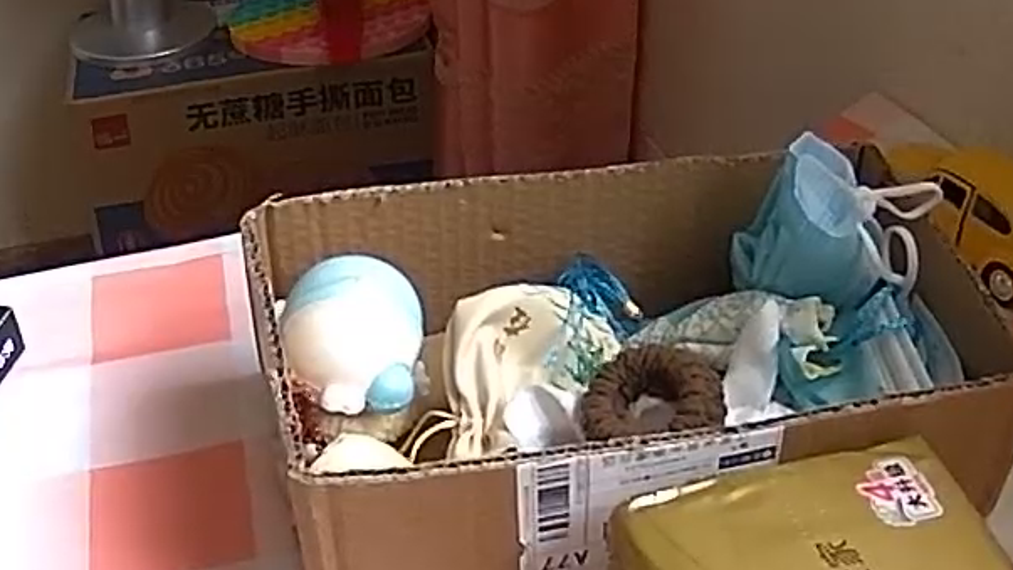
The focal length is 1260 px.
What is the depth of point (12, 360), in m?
0.47
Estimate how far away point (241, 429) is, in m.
0.44
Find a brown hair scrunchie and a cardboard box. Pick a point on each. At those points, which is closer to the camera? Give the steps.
Brown hair scrunchie: at (652, 392), depth ≈ 37.5 cm
Cardboard box: at (437, 545), depth ≈ 33.7 cm
Depths: 33.7 < 37.5
Closer to the camera: cardboard box
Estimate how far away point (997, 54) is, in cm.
52.3
